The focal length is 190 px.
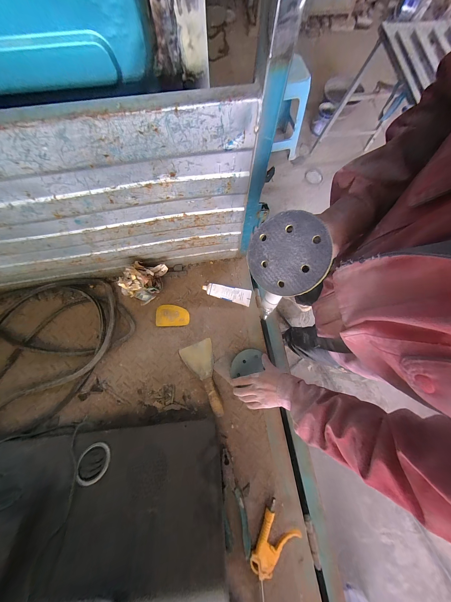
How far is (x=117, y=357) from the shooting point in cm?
56.1

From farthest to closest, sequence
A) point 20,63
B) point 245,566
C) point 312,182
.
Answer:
point 312,182, point 245,566, point 20,63

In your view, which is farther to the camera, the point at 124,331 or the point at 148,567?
the point at 124,331

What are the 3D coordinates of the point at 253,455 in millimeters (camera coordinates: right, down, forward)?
(73, 405, 504)

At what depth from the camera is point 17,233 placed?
1.273 feet

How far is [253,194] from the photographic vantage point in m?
0.396

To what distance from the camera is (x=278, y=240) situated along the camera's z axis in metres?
0.279

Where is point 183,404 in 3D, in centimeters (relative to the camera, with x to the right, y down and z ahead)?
(-11.6, 28.6, 53.0)

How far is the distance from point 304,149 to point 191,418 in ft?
6.970

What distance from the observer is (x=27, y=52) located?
228mm

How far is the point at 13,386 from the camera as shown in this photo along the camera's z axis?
544 mm

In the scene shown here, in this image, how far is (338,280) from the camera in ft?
0.942

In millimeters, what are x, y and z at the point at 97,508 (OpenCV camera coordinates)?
(-255, 413, 383)

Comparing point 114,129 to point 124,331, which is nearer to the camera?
point 114,129

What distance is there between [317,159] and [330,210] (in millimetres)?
1770

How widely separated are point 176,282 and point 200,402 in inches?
14.29

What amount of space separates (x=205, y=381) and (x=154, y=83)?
60.0 centimetres

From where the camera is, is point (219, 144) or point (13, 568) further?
point (13, 568)

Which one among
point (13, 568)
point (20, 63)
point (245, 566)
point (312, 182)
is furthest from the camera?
point (312, 182)

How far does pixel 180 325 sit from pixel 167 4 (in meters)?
0.557

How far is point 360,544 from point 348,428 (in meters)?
1.525

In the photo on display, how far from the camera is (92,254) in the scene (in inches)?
19.51

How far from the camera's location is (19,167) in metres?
0.270
